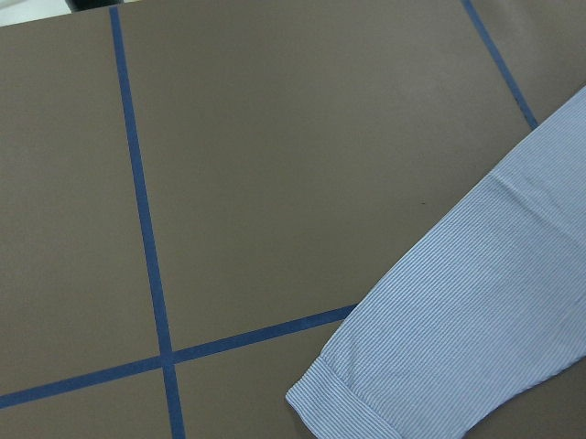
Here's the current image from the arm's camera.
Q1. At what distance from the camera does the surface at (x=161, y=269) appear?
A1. 0.381 meters.

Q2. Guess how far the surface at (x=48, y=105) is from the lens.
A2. 0.439 meters.

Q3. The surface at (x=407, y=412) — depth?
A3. 0.336 meters.

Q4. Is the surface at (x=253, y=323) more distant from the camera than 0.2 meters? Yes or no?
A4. Yes.

